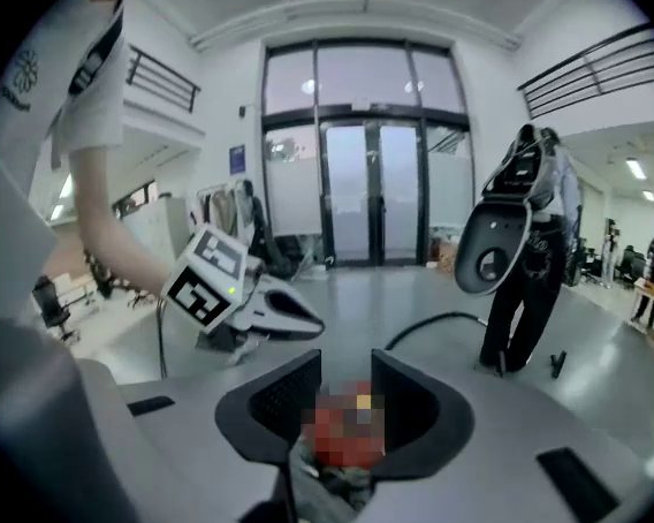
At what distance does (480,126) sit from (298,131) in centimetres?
306.0

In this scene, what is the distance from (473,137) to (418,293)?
291.1 centimetres

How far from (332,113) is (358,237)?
2100mm

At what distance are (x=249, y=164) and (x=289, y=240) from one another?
1437 mm

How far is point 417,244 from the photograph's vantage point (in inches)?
109.56

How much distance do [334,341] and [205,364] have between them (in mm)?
1011

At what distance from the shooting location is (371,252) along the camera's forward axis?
2.911 m

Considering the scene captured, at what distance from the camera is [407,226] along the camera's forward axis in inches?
107.29

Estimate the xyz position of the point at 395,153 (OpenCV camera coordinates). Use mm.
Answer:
(1066, -1734, 2420)

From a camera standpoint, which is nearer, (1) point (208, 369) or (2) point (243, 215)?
(1) point (208, 369)

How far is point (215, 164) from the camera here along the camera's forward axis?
2556 mm

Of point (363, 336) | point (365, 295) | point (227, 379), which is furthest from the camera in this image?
point (365, 295)

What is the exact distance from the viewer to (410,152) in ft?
7.812

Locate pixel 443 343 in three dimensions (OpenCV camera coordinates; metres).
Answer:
(0.881, 0.630, 1.088)

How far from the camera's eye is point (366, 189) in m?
2.641

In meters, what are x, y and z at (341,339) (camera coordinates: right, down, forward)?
(0.109, 0.620, 1.316)

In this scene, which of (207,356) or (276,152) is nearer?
(207,356)

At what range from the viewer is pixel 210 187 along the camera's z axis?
2.487 metres

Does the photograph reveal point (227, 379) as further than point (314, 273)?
No

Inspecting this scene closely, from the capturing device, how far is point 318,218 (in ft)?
9.461

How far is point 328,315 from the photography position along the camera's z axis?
5.491 feet

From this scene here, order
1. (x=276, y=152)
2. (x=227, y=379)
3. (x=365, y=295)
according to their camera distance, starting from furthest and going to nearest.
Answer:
1. (x=276, y=152)
2. (x=365, y=295)
3. (x=227, y=379)

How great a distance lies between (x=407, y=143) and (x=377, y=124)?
0.565 m
